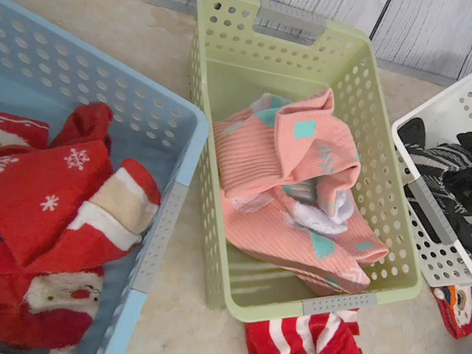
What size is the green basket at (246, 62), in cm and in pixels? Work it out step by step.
Actual size ≈ 28.9 cm
Edges: (278, 3), (317, 312)
Size in pixels = √((317 − 278)² + (312 − 3)²) = 311 px
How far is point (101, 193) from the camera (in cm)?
26.2
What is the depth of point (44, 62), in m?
0.280
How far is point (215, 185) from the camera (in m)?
0.280
